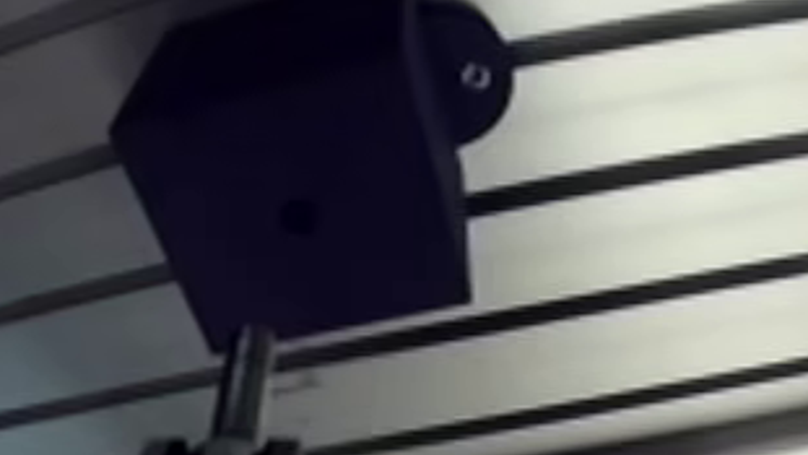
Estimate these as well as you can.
**Question:** narrower than 5 centimetres, the dark cube-shaped block? Return a boolean.
**Answer:** false

**Question:** What's the depth of the dark cube-shaped block in this frame? A rough figure will do. Don't use digits.
**Answer:** twenty-three centimetres

